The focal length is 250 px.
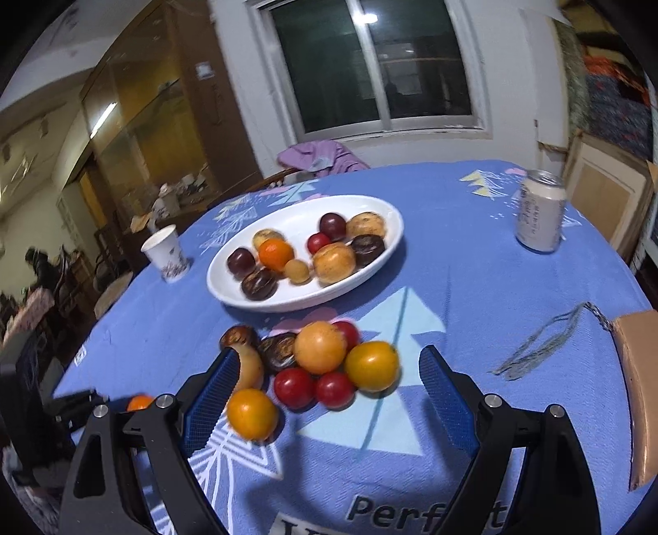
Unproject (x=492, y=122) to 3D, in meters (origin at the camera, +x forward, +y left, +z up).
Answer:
(0.926, -0.839, 0.822)

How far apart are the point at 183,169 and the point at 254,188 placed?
2.147ft

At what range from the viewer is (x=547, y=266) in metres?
0.212

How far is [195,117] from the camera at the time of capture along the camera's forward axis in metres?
0.903

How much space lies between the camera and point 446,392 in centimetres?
8.2

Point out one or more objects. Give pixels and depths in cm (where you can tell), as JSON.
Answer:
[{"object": "mandarin", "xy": [140, 402], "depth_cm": 17.1}, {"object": "plate", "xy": [216, 288], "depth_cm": 27.5}, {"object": "chain", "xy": [599, 315]}]

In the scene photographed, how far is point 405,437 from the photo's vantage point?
5.42 inches

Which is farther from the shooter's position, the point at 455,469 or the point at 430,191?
the point at 430,191

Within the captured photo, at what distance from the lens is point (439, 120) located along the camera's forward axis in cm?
111.1

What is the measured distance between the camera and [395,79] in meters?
1.032

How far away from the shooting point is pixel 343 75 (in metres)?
1.103

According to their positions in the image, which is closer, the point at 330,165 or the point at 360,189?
the point at 360,189

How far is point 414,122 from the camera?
1.160 m

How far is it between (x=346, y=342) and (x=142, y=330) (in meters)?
0.316

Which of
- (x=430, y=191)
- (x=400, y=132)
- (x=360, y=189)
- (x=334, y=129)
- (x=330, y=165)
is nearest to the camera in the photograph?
(x=430, y=191)

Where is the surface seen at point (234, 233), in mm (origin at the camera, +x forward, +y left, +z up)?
(485, 196, 96)

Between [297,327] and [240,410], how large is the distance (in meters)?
0.106

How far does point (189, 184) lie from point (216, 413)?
182.6cm
